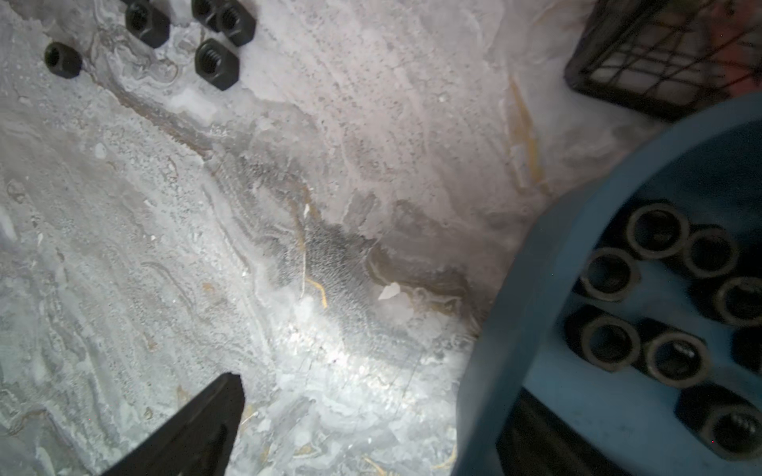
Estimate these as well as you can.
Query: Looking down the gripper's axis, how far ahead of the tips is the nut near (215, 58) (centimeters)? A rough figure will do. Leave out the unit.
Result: 12
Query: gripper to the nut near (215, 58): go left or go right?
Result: left
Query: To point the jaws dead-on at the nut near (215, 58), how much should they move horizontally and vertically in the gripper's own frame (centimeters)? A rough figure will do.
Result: left 9 / up 10
